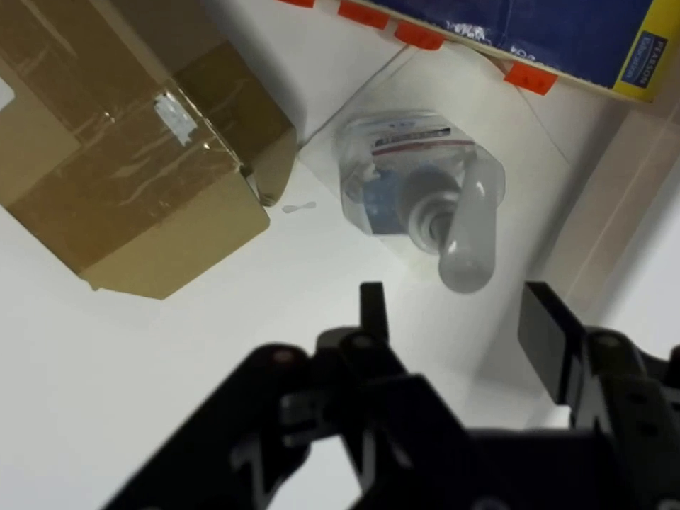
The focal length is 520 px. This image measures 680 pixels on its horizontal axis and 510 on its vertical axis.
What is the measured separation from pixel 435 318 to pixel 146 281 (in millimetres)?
194

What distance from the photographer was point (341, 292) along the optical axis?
0.359 m

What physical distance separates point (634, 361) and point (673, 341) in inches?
5.82

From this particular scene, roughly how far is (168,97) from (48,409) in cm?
27.2

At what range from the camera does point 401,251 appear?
348 mm

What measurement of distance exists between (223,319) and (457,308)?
0.542 feet

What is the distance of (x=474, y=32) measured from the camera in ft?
0.849

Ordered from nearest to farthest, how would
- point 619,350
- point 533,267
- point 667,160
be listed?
1. point 619,350
2. point 667,160
3. point 533,267

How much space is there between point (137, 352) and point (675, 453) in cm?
35.4

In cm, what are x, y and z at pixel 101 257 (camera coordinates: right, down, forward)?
(-12.4, 0.1, 27.6)

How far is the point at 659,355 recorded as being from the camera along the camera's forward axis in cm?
23.5

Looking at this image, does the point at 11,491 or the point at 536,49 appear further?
the point at 11,491

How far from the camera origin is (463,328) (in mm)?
375

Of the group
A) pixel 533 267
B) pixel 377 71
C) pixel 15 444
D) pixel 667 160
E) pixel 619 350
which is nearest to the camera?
pixel 619 350

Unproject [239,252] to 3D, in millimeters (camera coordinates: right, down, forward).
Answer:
(-66, -2, 345)

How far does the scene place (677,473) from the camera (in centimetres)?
7.4

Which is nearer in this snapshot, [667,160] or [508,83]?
[667,160]

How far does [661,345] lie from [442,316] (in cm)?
15.5

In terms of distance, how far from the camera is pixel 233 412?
9.9cm

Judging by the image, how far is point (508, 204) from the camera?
1.105 feet

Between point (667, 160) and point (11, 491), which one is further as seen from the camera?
point (11, 491)

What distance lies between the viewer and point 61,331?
36.2 cm

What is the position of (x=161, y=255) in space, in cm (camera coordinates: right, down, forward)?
(-9.5, 0.0, 28.2)
